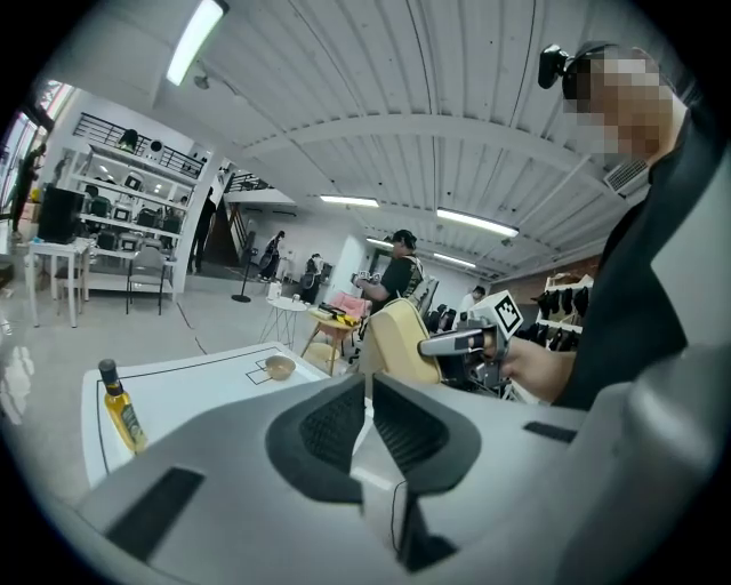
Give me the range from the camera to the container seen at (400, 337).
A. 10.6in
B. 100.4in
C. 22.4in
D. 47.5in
A

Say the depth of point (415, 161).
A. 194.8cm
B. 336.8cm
A

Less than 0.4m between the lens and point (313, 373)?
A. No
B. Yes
A

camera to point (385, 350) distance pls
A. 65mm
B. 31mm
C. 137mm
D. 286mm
D

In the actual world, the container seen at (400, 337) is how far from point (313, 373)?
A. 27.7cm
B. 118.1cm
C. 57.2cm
C

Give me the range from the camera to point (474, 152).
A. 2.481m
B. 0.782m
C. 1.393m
C

